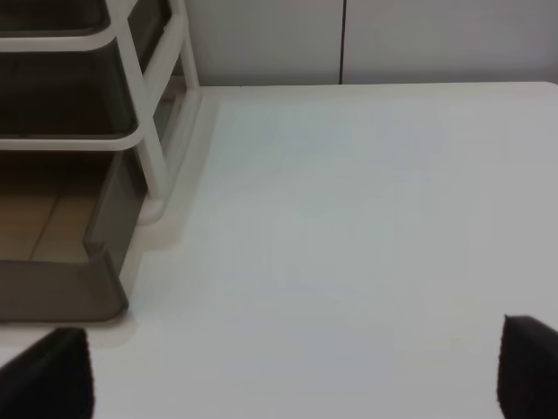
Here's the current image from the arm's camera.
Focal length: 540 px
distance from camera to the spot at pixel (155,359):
40.8 centimeters
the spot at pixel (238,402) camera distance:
38.1 centimeters
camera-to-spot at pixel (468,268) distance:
45.6 centimeters
